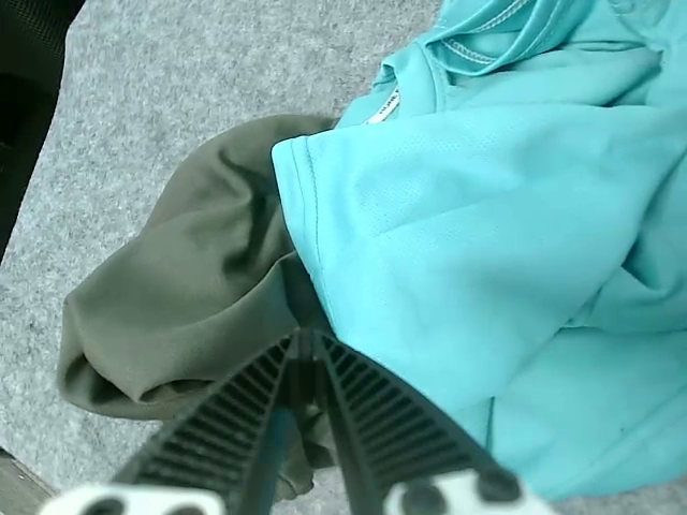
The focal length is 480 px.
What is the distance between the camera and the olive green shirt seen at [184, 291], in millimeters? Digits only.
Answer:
206
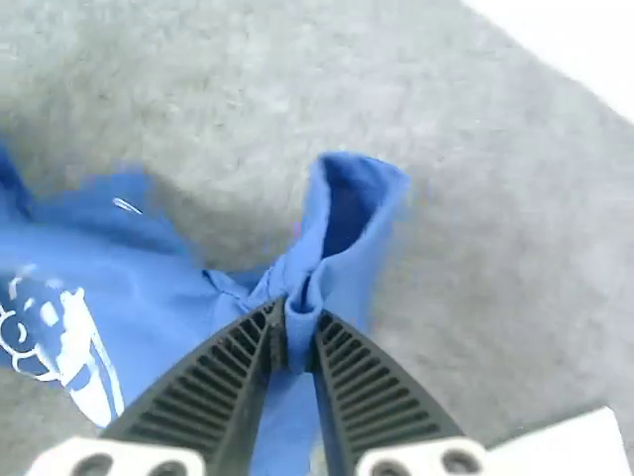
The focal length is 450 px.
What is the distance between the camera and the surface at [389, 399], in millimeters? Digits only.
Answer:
93
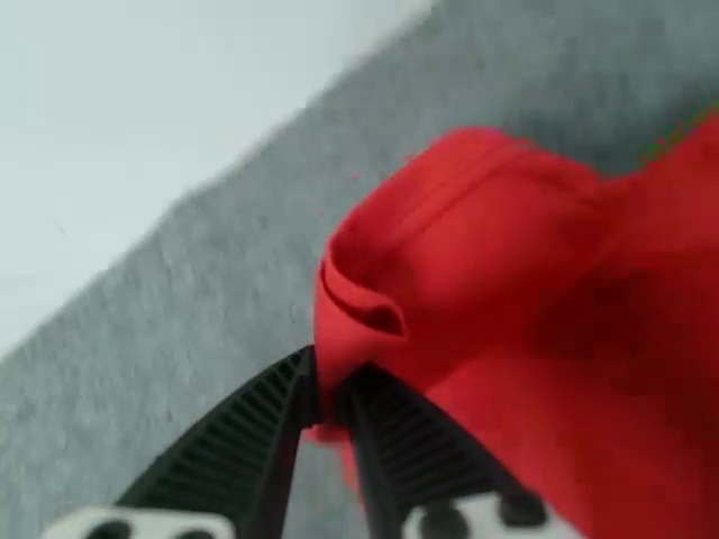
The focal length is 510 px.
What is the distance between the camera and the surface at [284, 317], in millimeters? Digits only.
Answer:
271
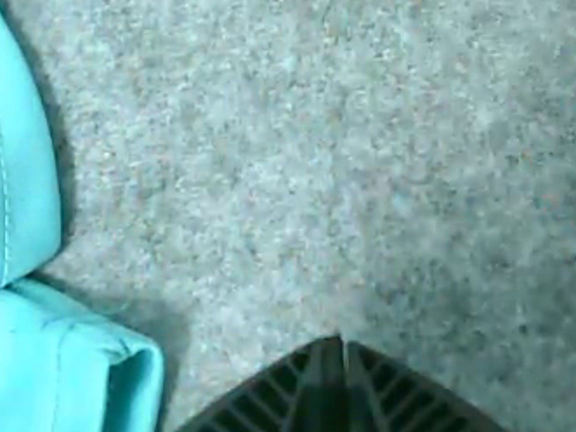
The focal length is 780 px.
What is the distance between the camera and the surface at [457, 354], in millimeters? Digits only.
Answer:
140
